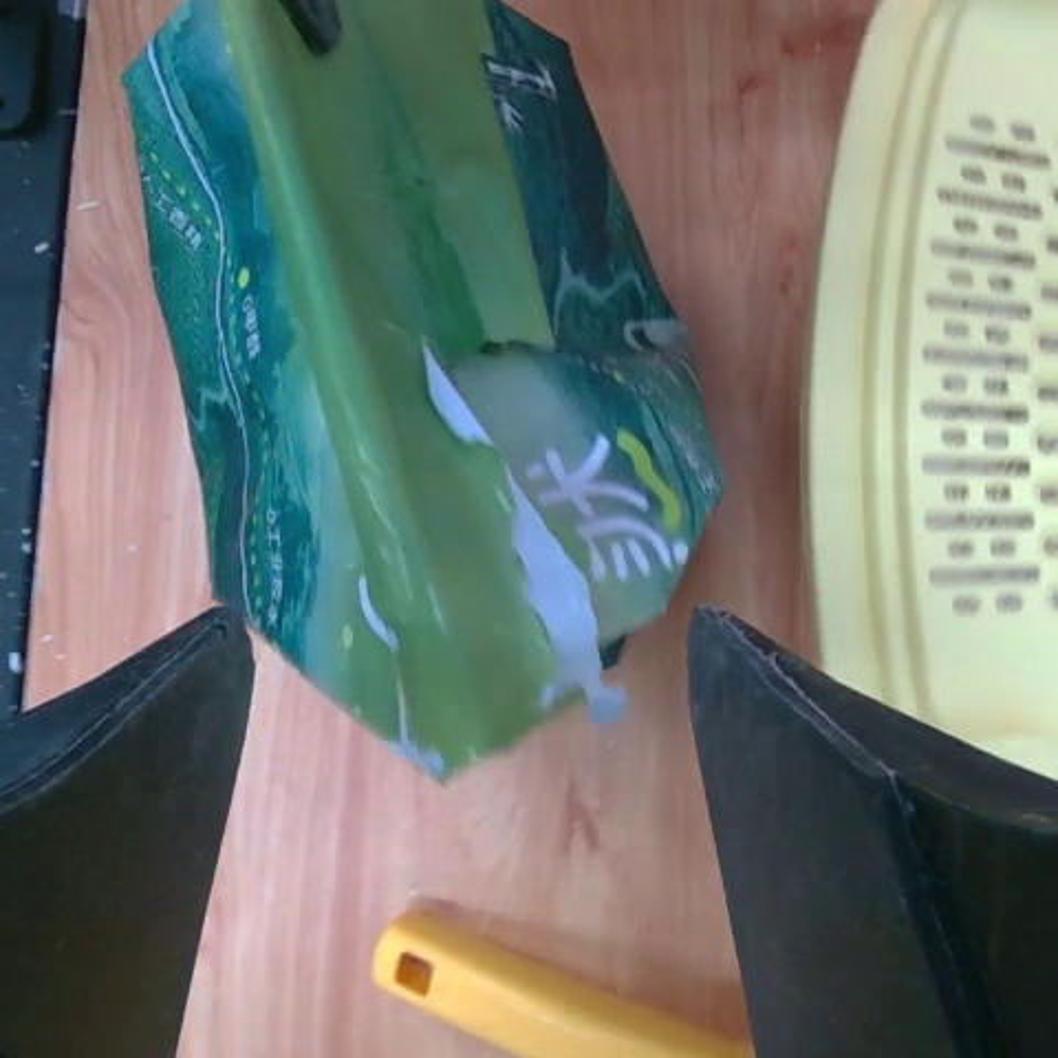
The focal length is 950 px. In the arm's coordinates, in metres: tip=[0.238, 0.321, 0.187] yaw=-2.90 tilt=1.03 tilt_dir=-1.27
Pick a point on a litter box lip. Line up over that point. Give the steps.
Litter box lip: at (977, 397)
Where the gripper would land: (429, 638)
Gap right in the image ≈ 0.118 m
Gap up in the image ≈ 0.057 m
Image right, in the arm's axes = (cos(yaw), sin(yaw)) = (cos(-2.90), sin(-2.90)) = (-0.971, -0.239)
Image up, in the arm's axes = (-sin(yaw), cos(yaw)) = (0.239, -0.971)
Move = gap right × image right + gap up × image up = 0.118 × (-0.971, -0.239) + 0.057 × (0.239, -0.971) = (-0.101, -0.084) m
Target = tip + move = (0.238, 0.321) + (-0.101, -0.084) = (0.137, 0.237) m
Length of the move = √((-0.101)² + (-0.084)²) = 0.131 m
Already lined up (within 0.02 m)? 0.131 ≥ 0.02, so no
